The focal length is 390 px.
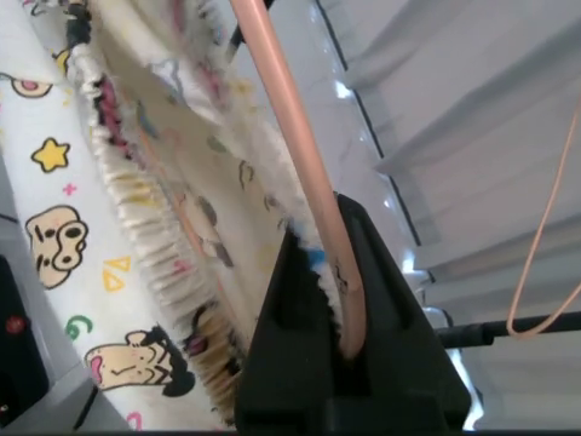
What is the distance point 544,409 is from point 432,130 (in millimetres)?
978

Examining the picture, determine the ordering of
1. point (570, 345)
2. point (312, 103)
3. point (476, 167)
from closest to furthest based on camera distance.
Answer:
point (570, 345) < point (476, 167) < point (312, 103)

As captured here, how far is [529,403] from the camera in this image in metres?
1.284

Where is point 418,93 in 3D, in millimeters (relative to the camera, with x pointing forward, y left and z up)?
(1431, -466, 453)

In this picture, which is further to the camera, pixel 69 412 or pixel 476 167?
pixel 476 167

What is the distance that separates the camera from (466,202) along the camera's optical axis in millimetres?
1374

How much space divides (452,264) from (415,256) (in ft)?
0.482

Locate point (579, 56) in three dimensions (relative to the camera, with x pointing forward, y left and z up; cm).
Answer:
(99.3, -74.1, 41.5)

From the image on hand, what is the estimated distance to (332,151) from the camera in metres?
1.520

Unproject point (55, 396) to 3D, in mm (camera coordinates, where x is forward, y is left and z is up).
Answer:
(680, 410, -311)

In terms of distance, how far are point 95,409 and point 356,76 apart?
143.3 cm

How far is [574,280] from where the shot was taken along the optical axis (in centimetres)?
108.5

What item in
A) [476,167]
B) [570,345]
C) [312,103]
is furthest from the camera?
[312,103]

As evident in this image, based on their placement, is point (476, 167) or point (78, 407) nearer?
point (78, 407)

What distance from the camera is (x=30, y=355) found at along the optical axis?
68.8cm

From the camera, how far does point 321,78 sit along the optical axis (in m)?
1.616

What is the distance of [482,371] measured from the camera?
4.612 ft

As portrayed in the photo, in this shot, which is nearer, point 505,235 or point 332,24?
point 505,235

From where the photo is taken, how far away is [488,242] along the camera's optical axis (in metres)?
1.256

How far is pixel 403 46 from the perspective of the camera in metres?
1.438

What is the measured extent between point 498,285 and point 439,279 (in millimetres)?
256

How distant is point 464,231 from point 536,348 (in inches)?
16.98

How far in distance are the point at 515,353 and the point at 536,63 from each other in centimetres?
90.6
